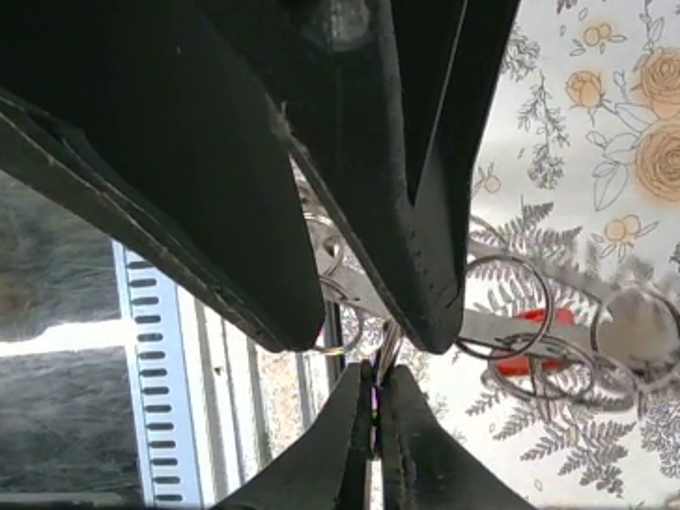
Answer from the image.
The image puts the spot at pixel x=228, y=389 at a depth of 43.2 cm.
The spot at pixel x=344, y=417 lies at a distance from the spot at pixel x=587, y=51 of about 30.7 cm.
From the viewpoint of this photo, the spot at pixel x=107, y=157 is 9.7 cm away.
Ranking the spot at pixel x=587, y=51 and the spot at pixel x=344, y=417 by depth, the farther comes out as the spot at pixel x=587, y=51.
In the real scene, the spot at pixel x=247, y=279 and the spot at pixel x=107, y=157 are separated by 3.6 cm, point to point.
